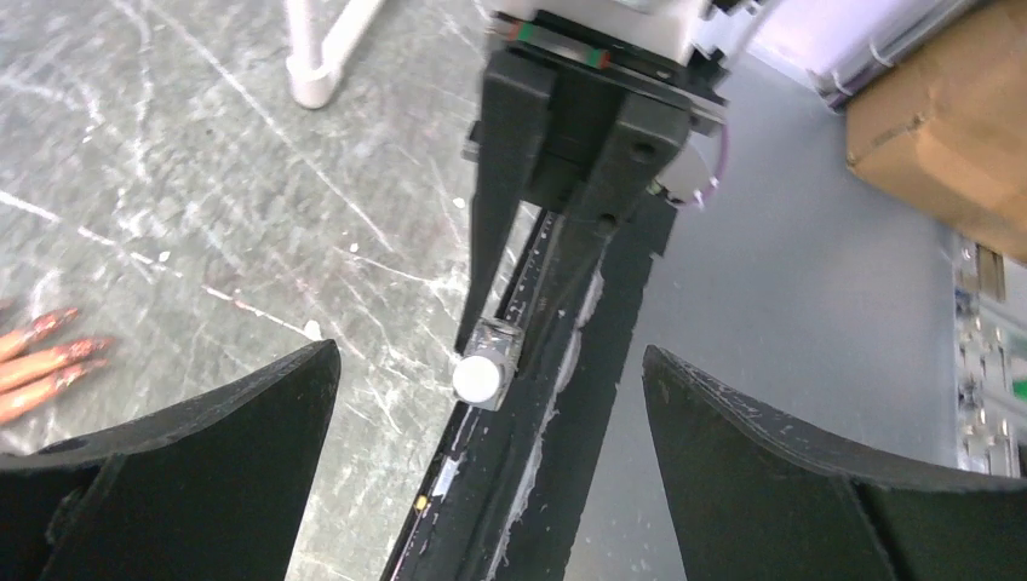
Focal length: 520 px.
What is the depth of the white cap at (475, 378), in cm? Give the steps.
Actual span ≈ 1.8 cm
Opposite edges: (453, 378), (501, 378)
Span in pixels = 501 - 453 = 48 px
Depth = focal length * actual span / span in pixels = 520 * 1.8 / 48 = 19.5 cm
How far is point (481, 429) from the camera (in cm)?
42.1
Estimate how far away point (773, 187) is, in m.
0.611
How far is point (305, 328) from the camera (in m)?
0.412
